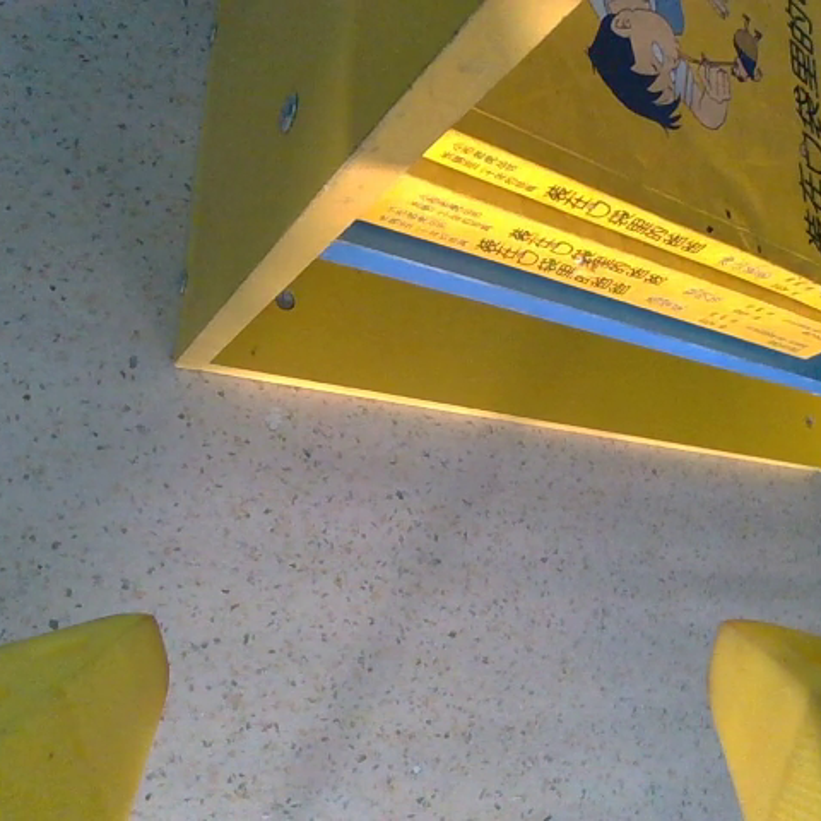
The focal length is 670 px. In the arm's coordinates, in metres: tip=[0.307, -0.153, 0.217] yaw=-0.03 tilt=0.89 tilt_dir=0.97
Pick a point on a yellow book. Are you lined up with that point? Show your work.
Yellow book: pixel (443, 206)
Where the gripper would land, going straight down: (147, 601)
Gap right in the picture ≈ 0.027 m
Gap up in the picture ≈ 0.099 m
Picture right, in the arm's axes = (cos(yaw), sin(yaw)) = (cos(-0.03), sin(-0.03)) = (1.000, -0.030)
Picture up, in the arm's axes = (-sin(yaw), cos(yaw)) = (0.030, 1.000)
Move = gap right * picture right + gap up * picture up = 0.027 * (1.000, -0.030) + 0.099 * (0.030, 1.000) = (0.030, 0.098) m
New position = tip + move = (0.307, -0.153) + (0.030, 0.098) = (0.337, -0.055) m
Length of the move = sqrt(0.030^2 + 0.098^2) = 0.102 m
Lined up (within 0.02 m)? 0.102 >= 0.02, so no
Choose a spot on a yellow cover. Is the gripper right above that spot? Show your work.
Yellow cover: pixel (727, 137)
Where the gripper would land, going straight down: (147, 601)
Gap right in the picture ≈ 0.113 m
Gap up in the picture ≈ 0.137 m
Picture right, in the arm's axes = (cos(yaw), sin(yaw)) = (cos(-0.03), sin(-0.03)) = (1.000, -0.030)
Picture up, in the arm's axes = (-sin(yaw), cos(yaw)) = (0.030, 1.000)
Move = gap right * picture right + gap up * picture up = 0.113 * (1.000, -0.030) + 0.137 * (0.030, 1.000) = (0.117, 0.134) m
New position = tip + move = (0.307, -0.153) + (0.117, 0.134) = (0.424, -0.019) m
Length of the move = sqrt(0.117^2 + 0.134^2) = 0.178 m
Lined up (within 0.02 m)? 0.178 >= 0.02, so no
